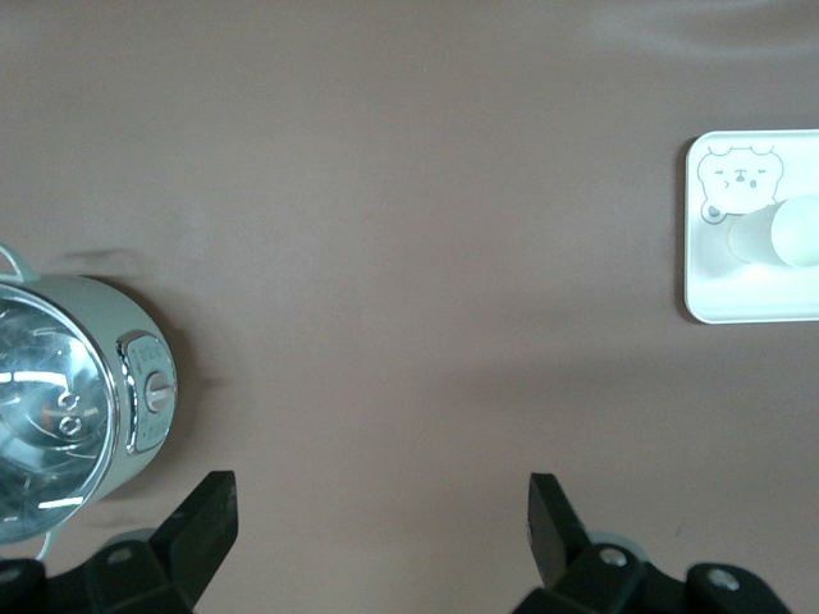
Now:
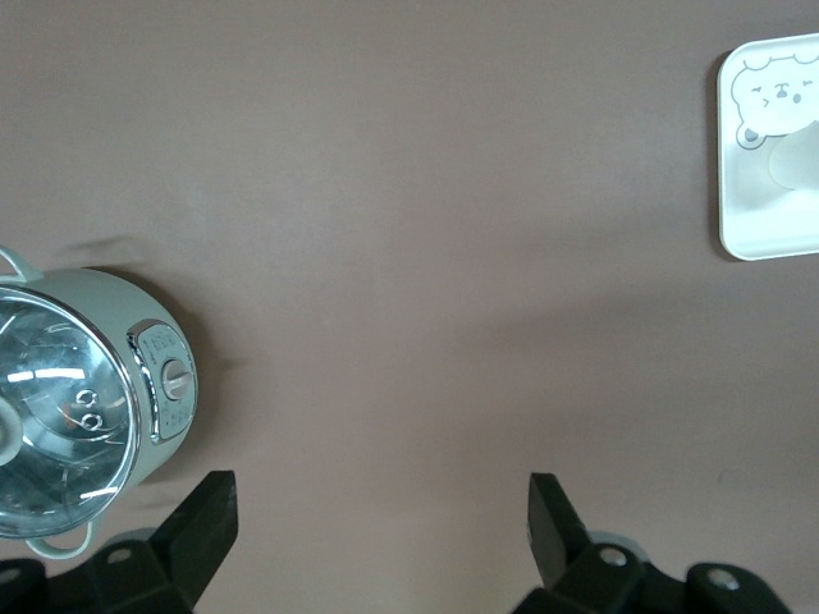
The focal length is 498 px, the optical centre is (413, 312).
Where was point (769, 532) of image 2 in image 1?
hidden
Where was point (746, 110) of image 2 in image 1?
[710, 189]
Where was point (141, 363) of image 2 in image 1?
[127, 372]
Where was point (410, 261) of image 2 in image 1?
[397, 297]
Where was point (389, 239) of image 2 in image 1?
[380, 275]
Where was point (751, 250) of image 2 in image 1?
[712, 314]
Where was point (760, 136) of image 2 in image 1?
[722, 213]
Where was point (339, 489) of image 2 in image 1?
[307, 518]
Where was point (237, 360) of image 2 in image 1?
[219, 379]
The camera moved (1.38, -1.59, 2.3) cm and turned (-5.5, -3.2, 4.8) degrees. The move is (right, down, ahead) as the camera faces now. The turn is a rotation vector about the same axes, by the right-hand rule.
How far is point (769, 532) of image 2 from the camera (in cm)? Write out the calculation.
In image 1: hidden, so can't triangulate
Depth by eye ≈ 59.4 cm
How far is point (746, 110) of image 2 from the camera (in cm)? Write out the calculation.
In image 1: (710, 189)
Lens distortion: small
Without the rotation = (710, 189) rotated by (5.5, 3.2, -4.8) degrees = (745, 104)
Shift in y = 104 − 110 = -6 px, too small to triangulate
Depth by eye ≈ 51.5 cm
